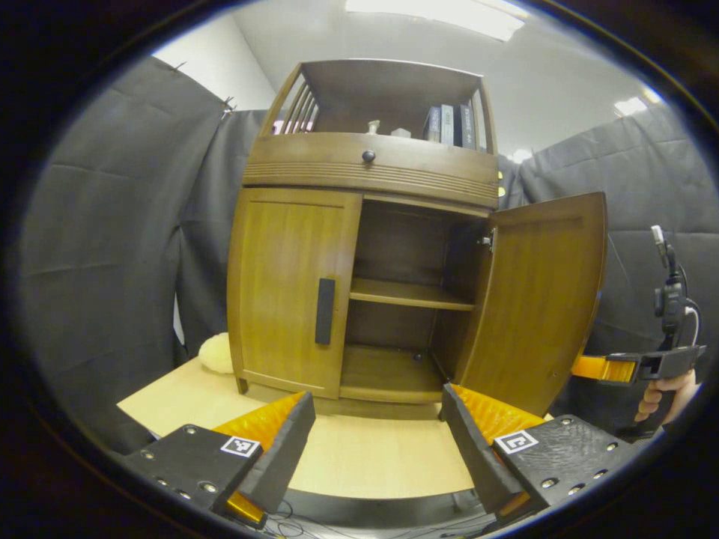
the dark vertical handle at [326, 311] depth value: 45.4 centimetres
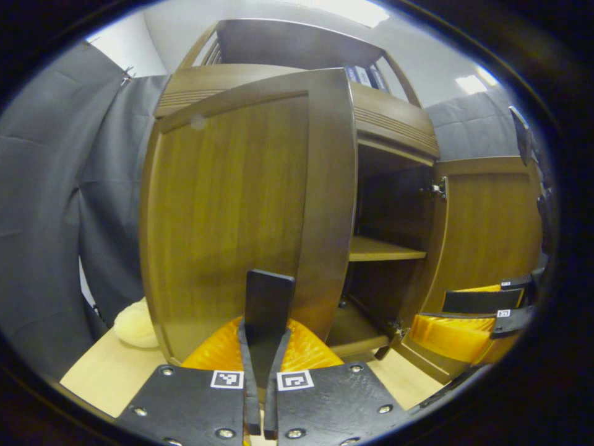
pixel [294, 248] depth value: 16.6 centimetres
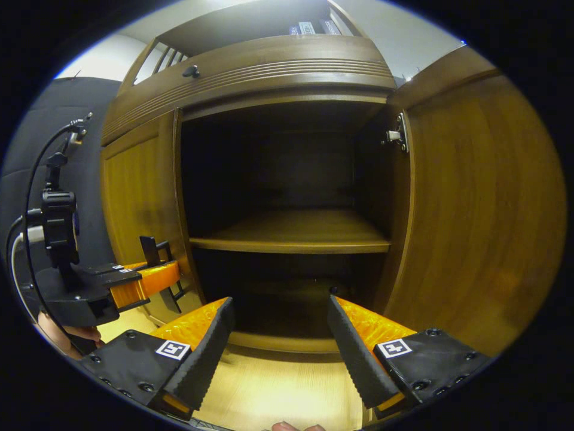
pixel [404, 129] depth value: 15.9 centimetres
